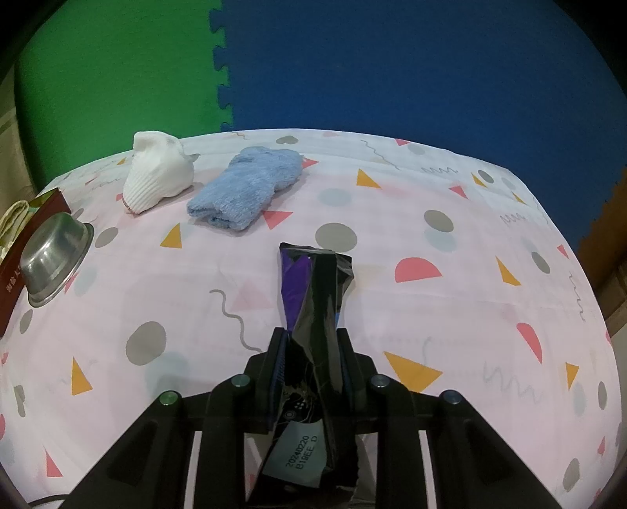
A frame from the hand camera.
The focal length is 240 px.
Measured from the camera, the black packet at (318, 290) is 11.2 centimetres away.
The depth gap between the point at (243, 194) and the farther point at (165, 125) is 15.9 centimetres.
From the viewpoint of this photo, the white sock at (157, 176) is 18.6 centimetres away.
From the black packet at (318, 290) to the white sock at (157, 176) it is 19.5 centimetres.
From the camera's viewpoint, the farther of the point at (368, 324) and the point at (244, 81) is the point at (244, 81).
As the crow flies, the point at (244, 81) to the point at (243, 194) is 27.3 centimetres.
